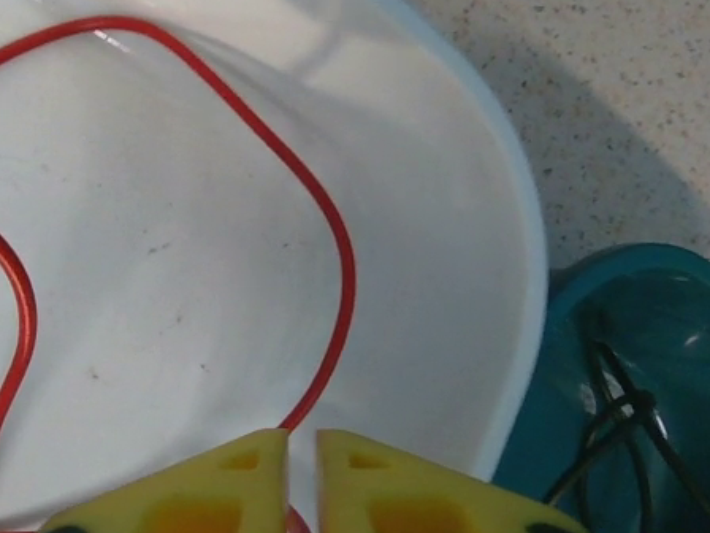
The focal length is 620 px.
Measured sideways from the fingers, the position of the white bin near (506, 208) is 40 millimeters right.
Along where the gripper points, the separation between its tips and the teal bin near (702, 351) is 80 millimeters.
The approach depth from the fingertips to the white bin near (506, 208) is about 42 millimeters.
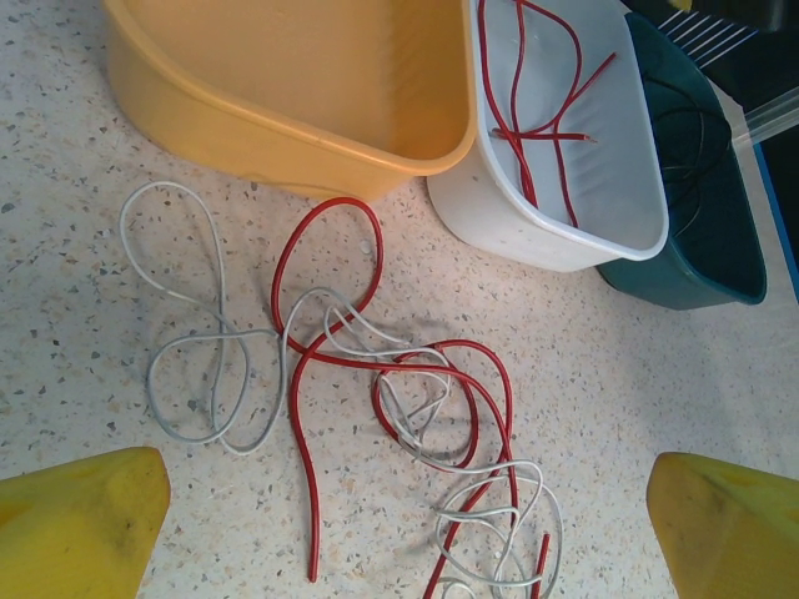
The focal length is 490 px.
Measured sideways from the fingers, the position of the orange bin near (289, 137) is 44 millimeters left.
Along where the gripper points, the separation between its tips and the orange bin is 119 millimeters.
